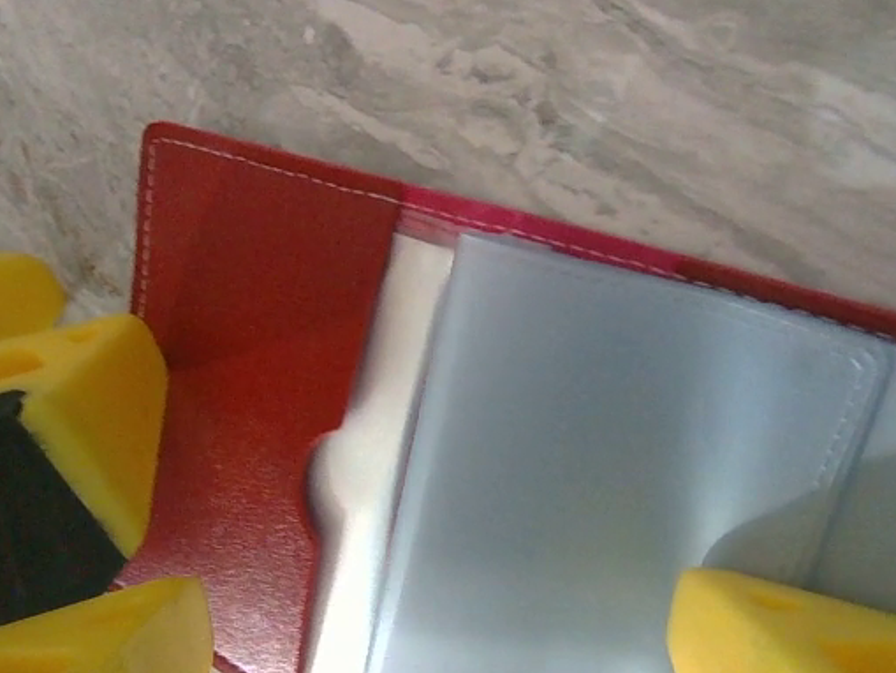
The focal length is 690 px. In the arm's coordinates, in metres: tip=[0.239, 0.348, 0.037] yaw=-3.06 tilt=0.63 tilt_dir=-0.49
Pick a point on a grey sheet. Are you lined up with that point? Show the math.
Grey sheet: at (609, 453)
Where the gripper would land if lowered straight down: (493, 564)
Offset right in the picture ≈ 0.018 m
Offset up in the picture ≈ 0.020 m
Picture right, in the arm's axes = (cos(yaw), sin(yaw)) = (cos(-3.06), sin(-3.06)) = (-0.997, -0.082)
Picture up, in the arm's axes = (-sin(yaw), cos(yaw)) = (0.082, -0.997)
Move = offset right · picture right + offset up · picture up = 0.018 · (-0.997, -0.082) + 0.020 · (0.082, -0.997) = (-0.016, -0.021) m
New position = tip + move = (0.239, 0.348) + (-0.016, -0.021) = (0.223, 0.327) m
Distance to move = √((-0.016)² + (-0.021)²) = 0.026 m
Lined up (within 0.02 m)? 0.026 ≥ 0.02, so no
